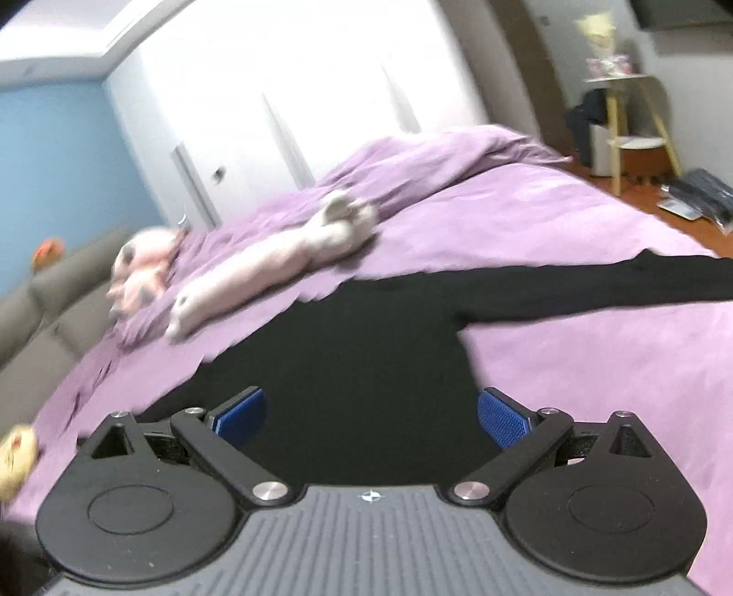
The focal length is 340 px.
<question>Say the depth of pixel <234, 267>. A rough figure will do.</question>
<answer>0.8 metres</answer>
<question>Quick one: depth of pixel <473, 92>? A rough figure will do.</question>
<answer>1.9 metres</answer>
<question>Compare pixel <473, 96> with pixel <158, 234>: which one is closer to the camera?</question>
<answer>pixel <158, 234></answer>
<question>Depth reading at pixel <341, 63>? A rough figure will do.</question>
<answer>1.8 metres</answer>
<question>is pixel <328, 125> further away than 3 metres from cam
Write 1 for yes and 0 for no.</question>
<answer>0</answer>
<question>How far back from the lens is pixel <355, 117>? A rough figure will do.</question>
<answer>2.0 metres</answer>
